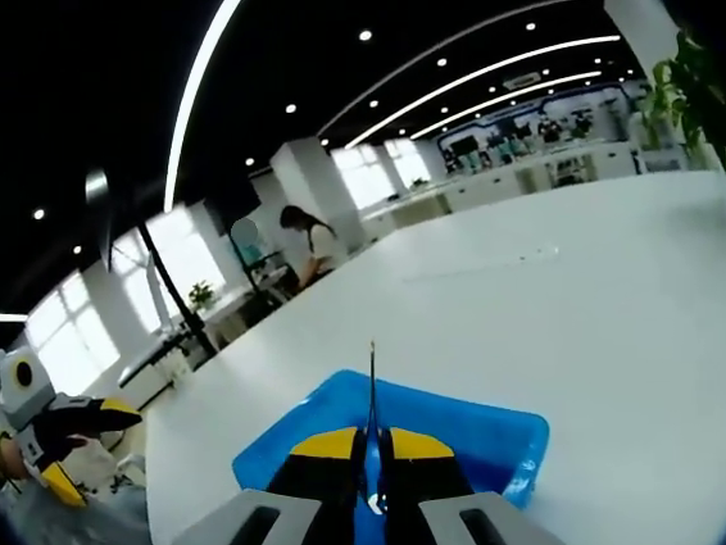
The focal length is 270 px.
Q1. How far is the spot at pixel (494, 258) from where the picture was taken, in cm? Use a full sentence.
A1. The depth at the spot at pixel (494, 258) is 42.1 cm.

Q2. In this picture, how far from the camera is the spot at pixel (509, 335), in cm? Use a full sentence.
A2. The distance from the camera to the spot at pixel (509, 335) is 22.9 cm.

Q3. distance camera the spot at pixel (344, 118)
Use cm. Use a full sentence.
A3. The distance between the lens and the spot at pixel (344, 118) is 419.0 cm.

Q4. What's the camera-distance offset of the spot at pixel (218, 205) beyond the spot at pixel (157, 431), in cm? Use a full sentence.
A4. The range offset of the spot at pixel (218, 205) beyond the spot at pixel (157, 431) is 134.9 cm.

Q5. Please verify whether the lens is less than 70 cm from the spot at pixel (390, 334).
A5. Yep

Q6. How far is the spot at pixel (589, 231) from where the picture was taken, in cm? Use a full sentence.
A6. The spot at pixel (589, 231) appears at a camera distance of 33.3 cm.

Q7. Say how far the spot at pixel (509, 335) is from the spot at pixel (494, 258). Use cm. Use a full sentence.
A7. A straight line from the spot at pixel (509, 335) to the spot at pixel (494, 258) would be 22.5 cm long.

